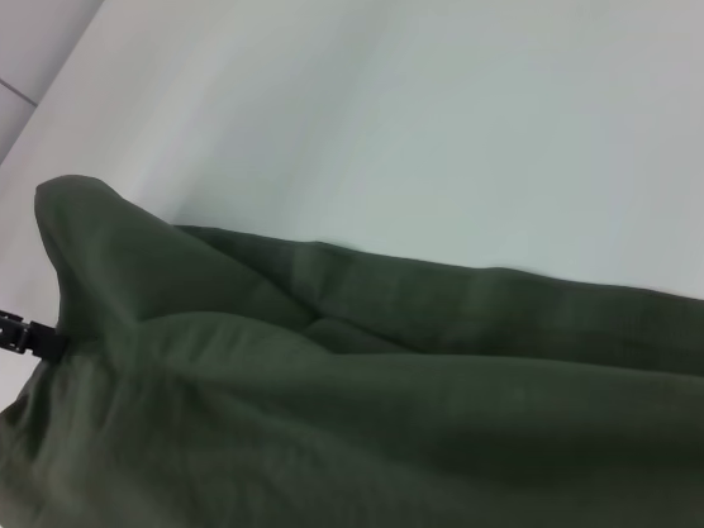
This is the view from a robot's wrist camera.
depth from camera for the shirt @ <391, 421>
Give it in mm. Looks like 342 mm.
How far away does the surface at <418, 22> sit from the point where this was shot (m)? The camera is 0.478 m from the surface at <418, 22>.
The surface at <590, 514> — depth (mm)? I'd say 284 mm.
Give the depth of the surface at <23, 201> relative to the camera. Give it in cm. Roughly 72.2 cm from the viewpoint.
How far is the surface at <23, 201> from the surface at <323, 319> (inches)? 17.0 in
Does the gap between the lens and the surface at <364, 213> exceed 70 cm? no
